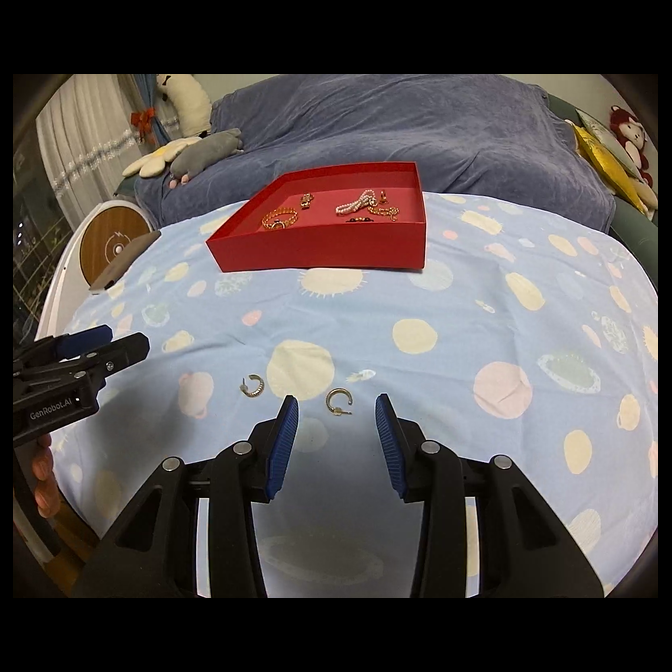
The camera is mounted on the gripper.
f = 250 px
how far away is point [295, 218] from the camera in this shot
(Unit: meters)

0.336 m

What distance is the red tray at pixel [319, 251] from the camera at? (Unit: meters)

0.231 m

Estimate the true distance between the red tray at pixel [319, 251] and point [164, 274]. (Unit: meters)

0.274 m

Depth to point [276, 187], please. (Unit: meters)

0.367 m

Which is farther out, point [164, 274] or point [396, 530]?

Point [164, 274]

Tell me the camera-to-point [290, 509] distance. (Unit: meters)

0.119 m

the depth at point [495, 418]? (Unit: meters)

0.131 m

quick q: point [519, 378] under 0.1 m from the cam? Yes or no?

No

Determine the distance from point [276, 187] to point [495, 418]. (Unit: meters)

0.442 m

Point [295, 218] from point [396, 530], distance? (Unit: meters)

0.377 m

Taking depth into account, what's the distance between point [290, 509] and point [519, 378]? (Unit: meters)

0.177 m

